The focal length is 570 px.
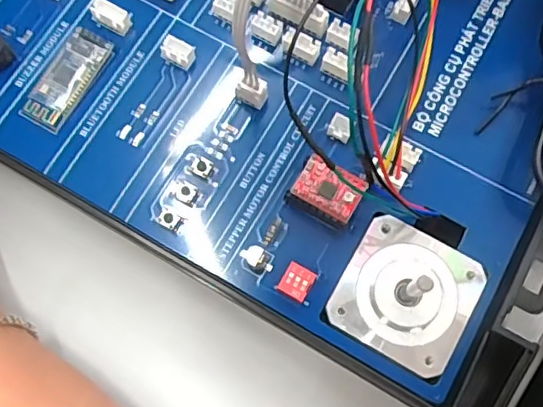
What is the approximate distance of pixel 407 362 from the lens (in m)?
0.18

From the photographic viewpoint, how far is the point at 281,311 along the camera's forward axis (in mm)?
184

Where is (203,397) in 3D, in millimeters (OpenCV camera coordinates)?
(-25, 72, 212)

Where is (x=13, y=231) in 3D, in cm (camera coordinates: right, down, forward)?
(-10.4, 1.1, 22.9)

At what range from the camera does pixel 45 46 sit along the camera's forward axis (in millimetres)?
208

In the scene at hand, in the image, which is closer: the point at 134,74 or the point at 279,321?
the point at 279,321

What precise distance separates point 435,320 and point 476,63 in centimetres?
9.6

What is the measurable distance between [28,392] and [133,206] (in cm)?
6.5

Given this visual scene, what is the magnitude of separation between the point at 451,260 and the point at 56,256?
0.15 metres

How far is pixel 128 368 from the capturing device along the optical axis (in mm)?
215

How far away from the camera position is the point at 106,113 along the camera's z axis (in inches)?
7.94

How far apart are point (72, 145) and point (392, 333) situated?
0.411 feet

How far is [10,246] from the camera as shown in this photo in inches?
8.99

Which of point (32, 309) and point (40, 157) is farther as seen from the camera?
point (32, 309)

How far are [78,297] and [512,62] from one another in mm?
186

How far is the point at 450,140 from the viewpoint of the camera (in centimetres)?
20.1

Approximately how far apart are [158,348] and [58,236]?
0.200 feet

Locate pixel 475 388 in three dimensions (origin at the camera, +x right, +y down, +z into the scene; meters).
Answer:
(0.063, 0.058, 0.177)

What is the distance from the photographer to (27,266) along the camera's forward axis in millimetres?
226

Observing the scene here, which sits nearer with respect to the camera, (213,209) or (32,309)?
(213,209)

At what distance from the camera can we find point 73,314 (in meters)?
0.22
